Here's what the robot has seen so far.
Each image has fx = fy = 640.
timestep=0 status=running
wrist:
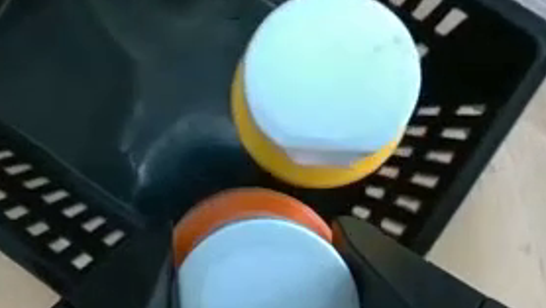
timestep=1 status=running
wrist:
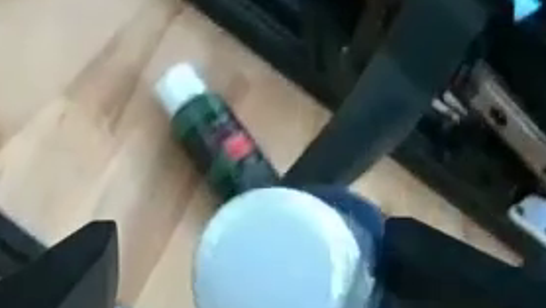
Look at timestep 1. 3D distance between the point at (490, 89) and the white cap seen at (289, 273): 10cm
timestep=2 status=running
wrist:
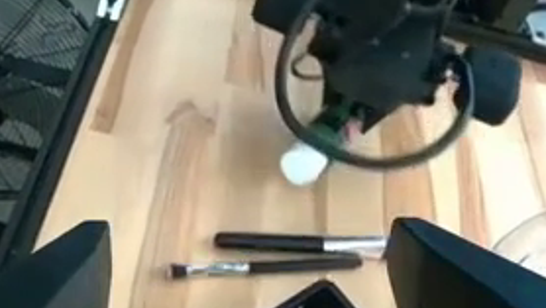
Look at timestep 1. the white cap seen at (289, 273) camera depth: 10cm
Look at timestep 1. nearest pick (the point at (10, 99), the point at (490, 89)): the point at (490, 89)
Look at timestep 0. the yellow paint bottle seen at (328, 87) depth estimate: 9cm
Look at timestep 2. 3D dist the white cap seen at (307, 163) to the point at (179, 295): 14cm
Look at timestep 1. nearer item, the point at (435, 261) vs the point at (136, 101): the point at (435, 261)
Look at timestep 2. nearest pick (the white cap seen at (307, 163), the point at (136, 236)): the point at (136, 236)
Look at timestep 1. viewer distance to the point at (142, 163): 33cm
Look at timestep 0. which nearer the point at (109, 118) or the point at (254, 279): the point at (254, 279)
